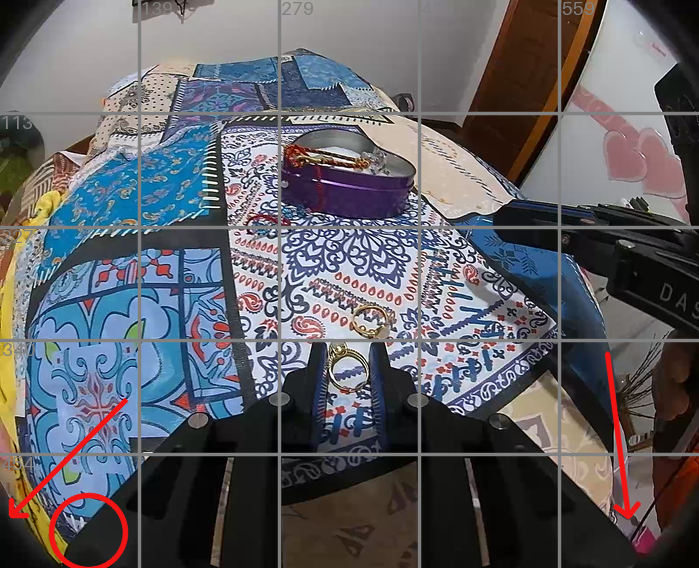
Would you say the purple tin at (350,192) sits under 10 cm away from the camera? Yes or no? no
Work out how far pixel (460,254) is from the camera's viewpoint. roughly 17.5 cm
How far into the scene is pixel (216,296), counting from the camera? roughly 14.1 cm
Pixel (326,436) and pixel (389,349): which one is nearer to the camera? pixel (326,436)
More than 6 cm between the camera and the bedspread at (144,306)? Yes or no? yes
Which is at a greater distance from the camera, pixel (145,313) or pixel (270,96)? pixel (270,96)
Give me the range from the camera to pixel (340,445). roughly 9.3 cm
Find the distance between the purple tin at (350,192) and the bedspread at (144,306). roughly 14.5 cm
